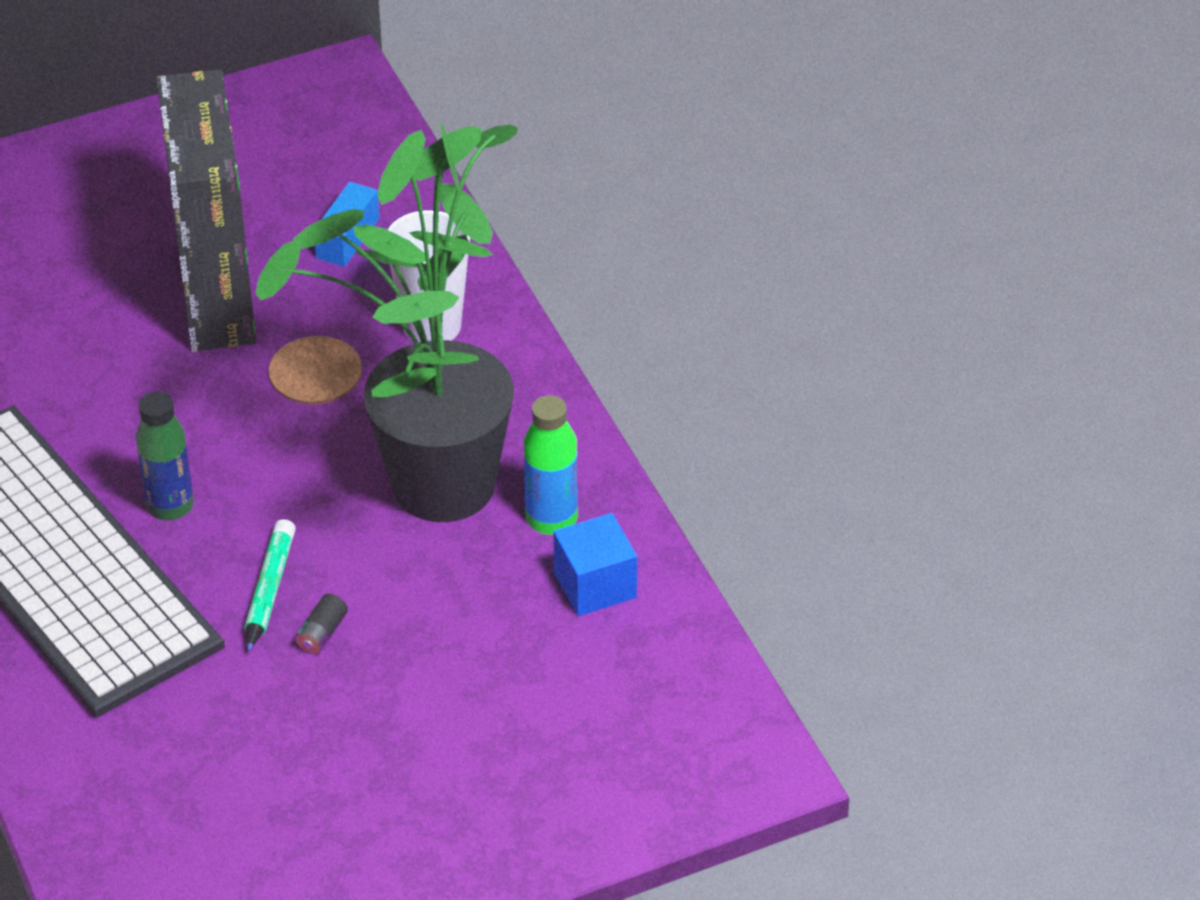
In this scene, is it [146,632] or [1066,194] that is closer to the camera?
[146,632]

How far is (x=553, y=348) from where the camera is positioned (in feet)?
10.439

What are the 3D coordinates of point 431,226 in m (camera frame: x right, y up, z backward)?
(-0.157, 0.209, -3.158)

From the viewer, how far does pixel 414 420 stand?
2951 millimetres

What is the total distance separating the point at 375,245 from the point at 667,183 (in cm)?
153.5

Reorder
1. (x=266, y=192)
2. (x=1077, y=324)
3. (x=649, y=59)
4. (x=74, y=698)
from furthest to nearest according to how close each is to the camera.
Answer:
(x=649, y=59), (x=1077, y=324), (x=266, y=192), (x=74, y=698)

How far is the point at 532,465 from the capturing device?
296.2 cm

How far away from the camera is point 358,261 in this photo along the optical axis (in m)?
3.265

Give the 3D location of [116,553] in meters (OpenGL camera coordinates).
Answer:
(-0.426, -0.091, -2.982)

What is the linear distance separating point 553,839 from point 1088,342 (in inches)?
59.60

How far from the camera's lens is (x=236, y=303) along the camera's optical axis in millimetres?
3145

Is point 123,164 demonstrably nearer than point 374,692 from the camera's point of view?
No

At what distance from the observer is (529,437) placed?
295.2 centimetres

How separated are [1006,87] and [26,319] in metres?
1.651

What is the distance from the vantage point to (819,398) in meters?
4.022

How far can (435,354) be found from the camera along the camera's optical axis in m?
2.768

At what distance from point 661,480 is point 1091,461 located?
1.652 ft
